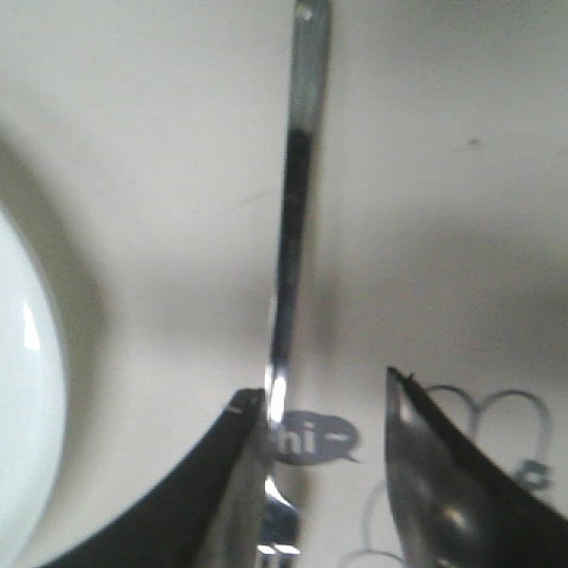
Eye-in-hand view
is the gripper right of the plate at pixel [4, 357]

Yep.

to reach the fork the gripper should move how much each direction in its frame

1.6 centimetres left, 7.3 centimetres down, 4.7 centimetres forward.

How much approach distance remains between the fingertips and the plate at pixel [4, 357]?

5.4 centimetres.

